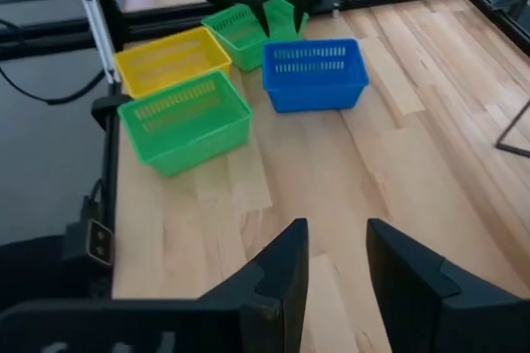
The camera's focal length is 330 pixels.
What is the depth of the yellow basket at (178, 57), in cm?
51.4
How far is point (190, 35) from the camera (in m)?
0.536
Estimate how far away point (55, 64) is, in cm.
59.2
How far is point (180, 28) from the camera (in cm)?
61.7
